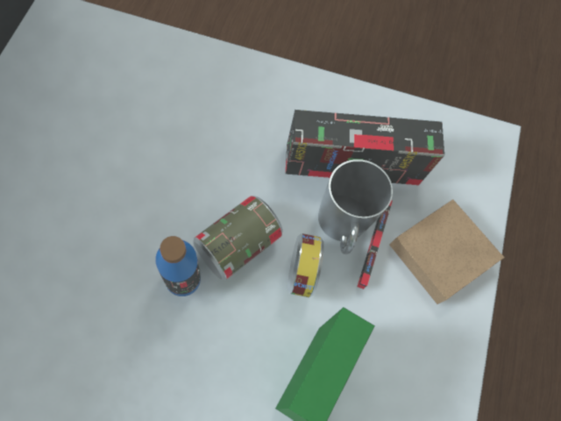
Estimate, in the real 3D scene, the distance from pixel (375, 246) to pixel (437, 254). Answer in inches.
3.4

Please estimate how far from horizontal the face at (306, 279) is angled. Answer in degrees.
42

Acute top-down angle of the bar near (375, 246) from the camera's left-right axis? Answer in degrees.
71

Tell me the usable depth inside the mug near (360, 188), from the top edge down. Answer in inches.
4.3

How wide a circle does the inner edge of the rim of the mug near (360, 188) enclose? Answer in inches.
3.2

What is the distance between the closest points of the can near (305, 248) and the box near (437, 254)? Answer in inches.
4.3

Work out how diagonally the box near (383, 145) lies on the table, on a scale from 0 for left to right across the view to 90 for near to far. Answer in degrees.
3

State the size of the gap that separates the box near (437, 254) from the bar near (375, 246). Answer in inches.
0.7

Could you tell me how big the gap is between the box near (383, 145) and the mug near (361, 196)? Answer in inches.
1.0

